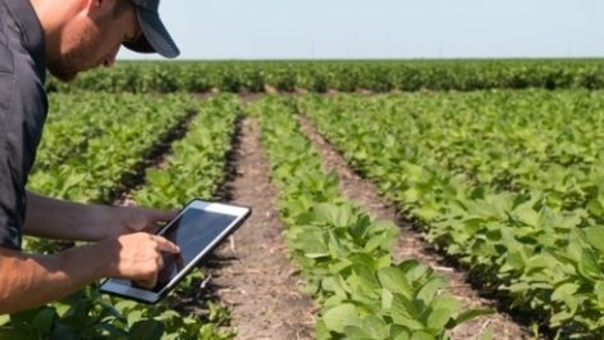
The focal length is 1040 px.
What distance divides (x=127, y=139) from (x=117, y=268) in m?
10.6

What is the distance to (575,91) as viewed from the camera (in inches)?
1175

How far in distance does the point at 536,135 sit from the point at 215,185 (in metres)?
4.70

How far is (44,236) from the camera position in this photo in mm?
3287

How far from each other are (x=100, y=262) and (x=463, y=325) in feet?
10.9

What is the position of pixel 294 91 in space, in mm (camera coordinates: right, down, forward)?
(-263, -2868, 38068)

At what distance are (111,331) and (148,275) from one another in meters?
0.71

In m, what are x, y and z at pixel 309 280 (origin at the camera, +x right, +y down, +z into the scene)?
(0.04, 0.59, 5.48)

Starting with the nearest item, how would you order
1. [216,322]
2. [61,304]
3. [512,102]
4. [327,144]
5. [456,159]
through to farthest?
[61,304] → [216,322] → [456,159] → [327,144] → [512,102]

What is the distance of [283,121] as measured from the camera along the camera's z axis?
16.1 metres

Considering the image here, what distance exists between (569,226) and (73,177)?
10.5ft

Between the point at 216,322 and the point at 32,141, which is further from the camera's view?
the point at 216,322

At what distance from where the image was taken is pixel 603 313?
410cm

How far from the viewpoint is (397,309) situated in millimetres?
3321

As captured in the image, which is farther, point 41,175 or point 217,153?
point 217,153

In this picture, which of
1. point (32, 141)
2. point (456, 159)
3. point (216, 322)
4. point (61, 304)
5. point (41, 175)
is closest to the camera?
point (32, 141)

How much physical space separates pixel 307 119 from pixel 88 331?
1867cm

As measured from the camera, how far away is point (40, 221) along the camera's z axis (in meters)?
3.22

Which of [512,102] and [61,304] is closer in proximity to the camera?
[61,304]

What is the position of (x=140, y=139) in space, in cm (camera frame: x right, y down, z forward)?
(-209, -40, 1336)

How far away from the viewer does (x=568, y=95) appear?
25292 mm

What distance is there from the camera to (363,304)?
3.66m

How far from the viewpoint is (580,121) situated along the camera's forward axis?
15543 millimetres
